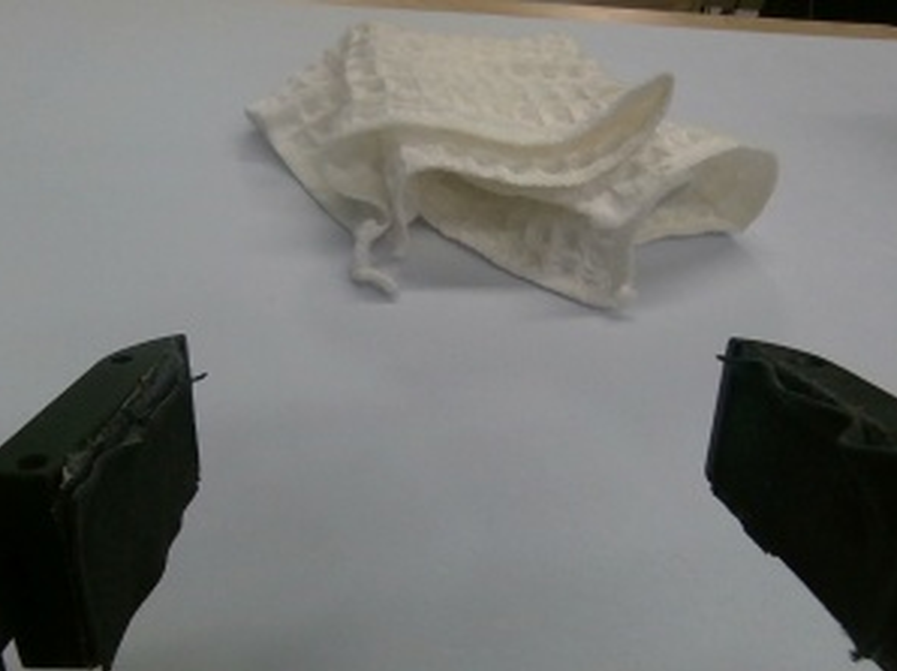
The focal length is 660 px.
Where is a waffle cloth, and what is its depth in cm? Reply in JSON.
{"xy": [474, 133], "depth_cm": 19.4}
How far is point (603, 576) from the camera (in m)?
0.147
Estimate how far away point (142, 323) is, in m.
0.177
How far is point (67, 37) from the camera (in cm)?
28.9
